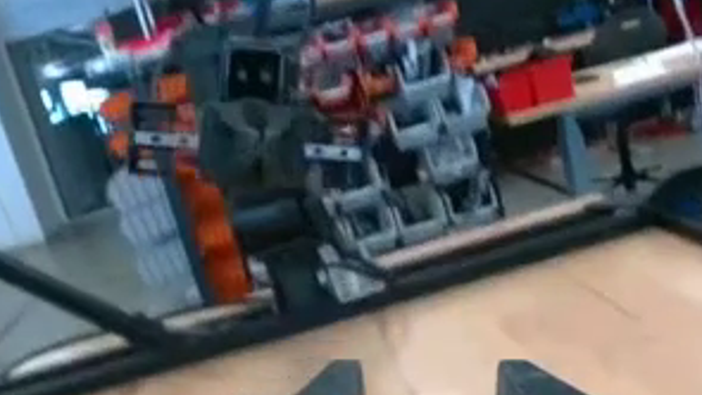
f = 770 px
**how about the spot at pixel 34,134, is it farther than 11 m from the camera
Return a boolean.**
False

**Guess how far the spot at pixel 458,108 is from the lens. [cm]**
Approx. 231.3 cm

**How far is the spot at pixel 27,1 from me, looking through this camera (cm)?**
Approx. 525.5 cm

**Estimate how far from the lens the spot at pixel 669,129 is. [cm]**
Approx. 382.9 cm

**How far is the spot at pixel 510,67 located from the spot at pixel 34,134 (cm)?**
Approx. 399.0 cm

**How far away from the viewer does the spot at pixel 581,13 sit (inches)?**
Approx. 168.6 in

